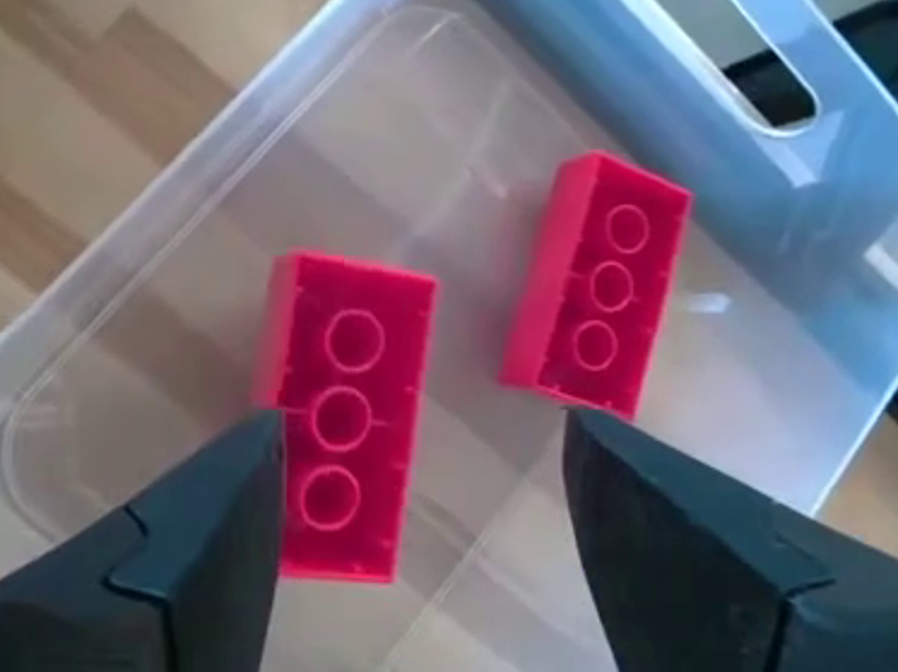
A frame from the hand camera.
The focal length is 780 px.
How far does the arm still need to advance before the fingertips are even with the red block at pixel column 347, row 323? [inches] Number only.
2.1
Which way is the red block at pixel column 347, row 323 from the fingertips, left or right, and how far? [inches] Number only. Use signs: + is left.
0.5
